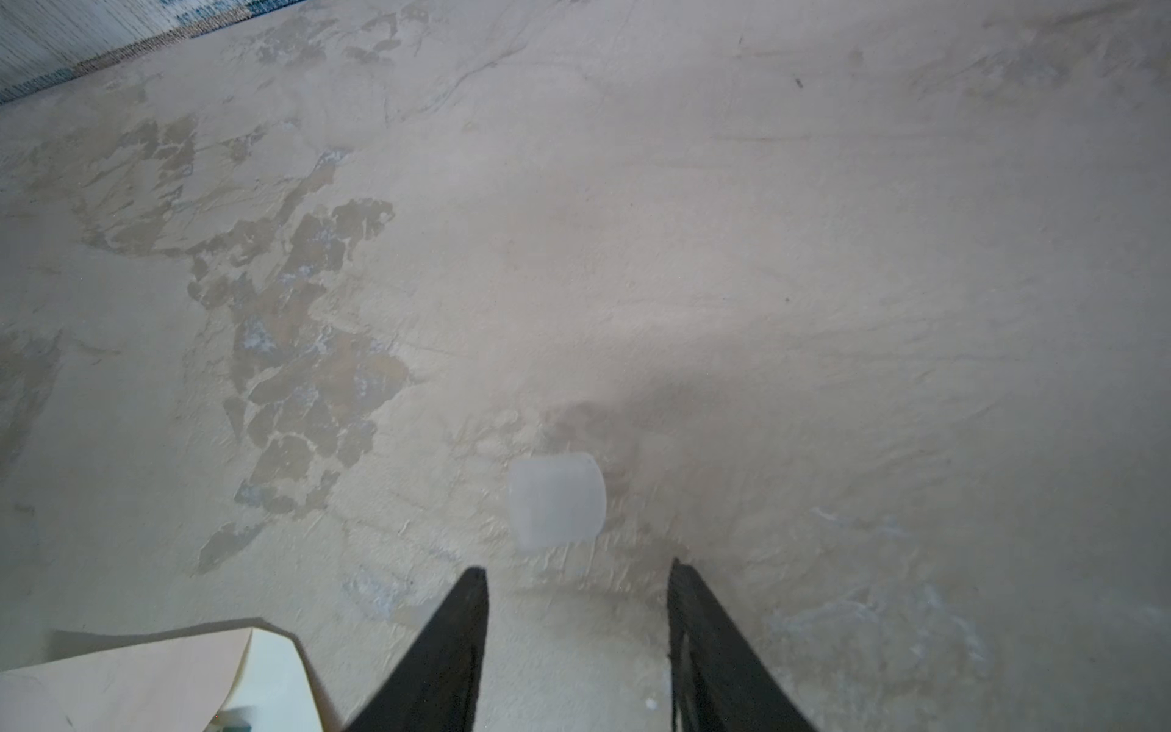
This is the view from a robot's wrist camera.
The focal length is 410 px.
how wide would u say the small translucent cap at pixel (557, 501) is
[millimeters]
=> 37 mm.
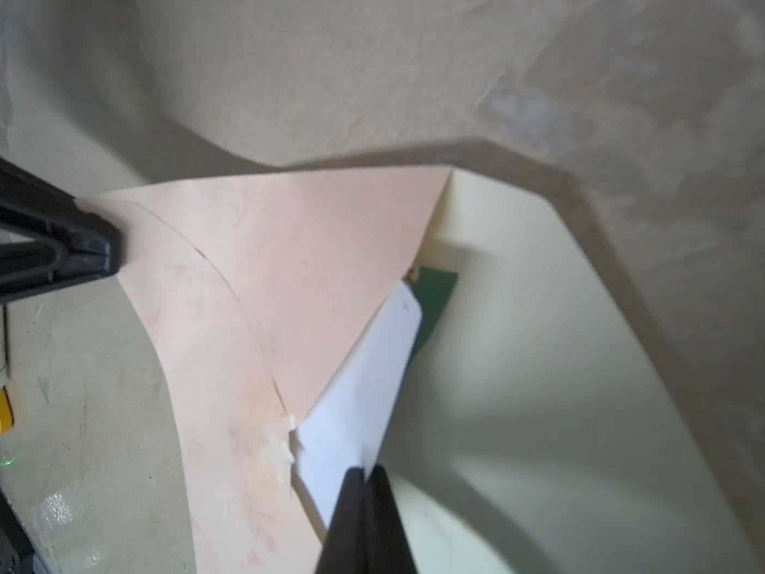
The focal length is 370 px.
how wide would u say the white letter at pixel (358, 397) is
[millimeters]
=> 18 mm.
